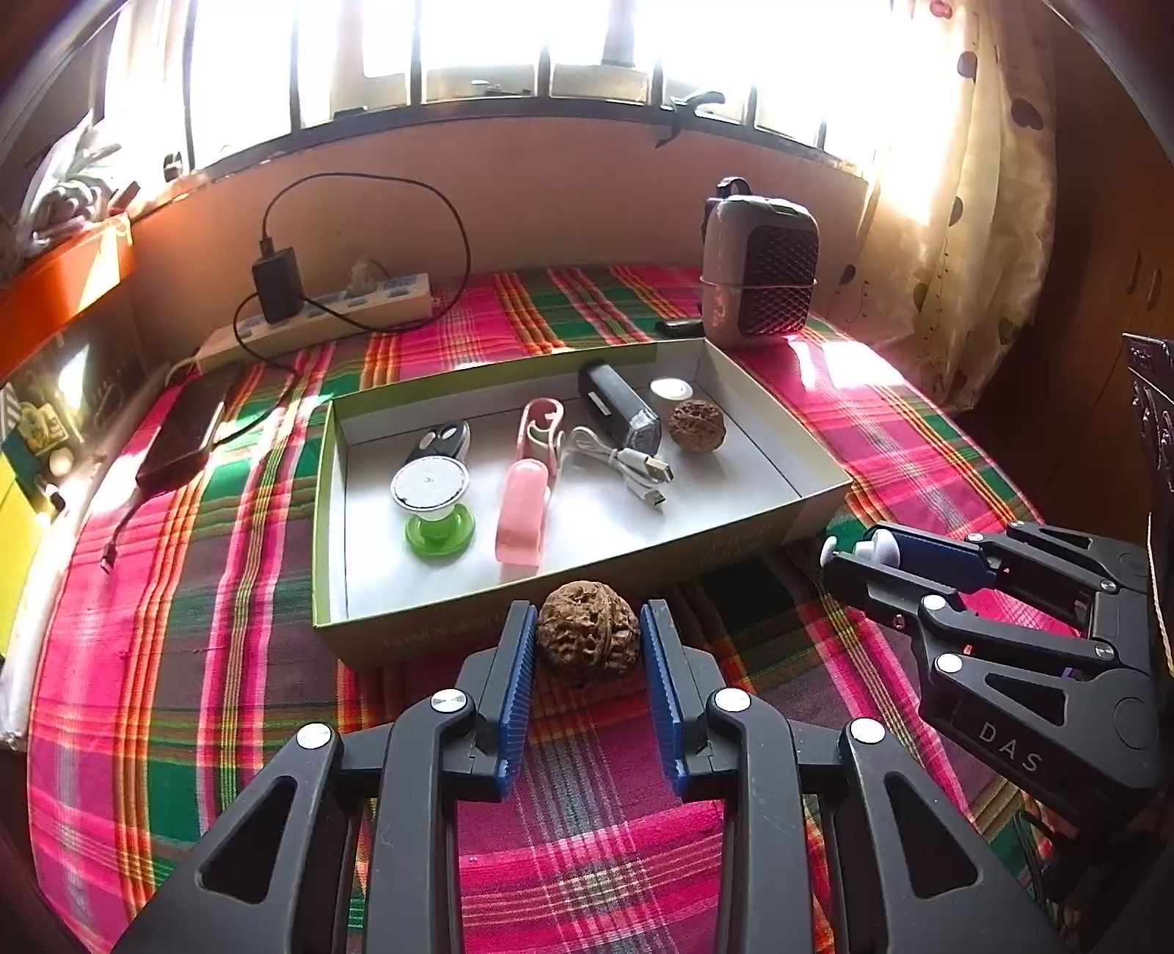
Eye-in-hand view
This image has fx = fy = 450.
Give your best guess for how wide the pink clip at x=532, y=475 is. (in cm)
2.0 centimetres.
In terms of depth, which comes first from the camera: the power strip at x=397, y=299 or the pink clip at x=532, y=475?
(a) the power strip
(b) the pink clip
(b)
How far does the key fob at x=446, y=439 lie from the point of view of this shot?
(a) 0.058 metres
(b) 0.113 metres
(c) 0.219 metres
(c)
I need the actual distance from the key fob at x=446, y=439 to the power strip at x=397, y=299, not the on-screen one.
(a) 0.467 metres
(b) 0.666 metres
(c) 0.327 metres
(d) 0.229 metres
(d)
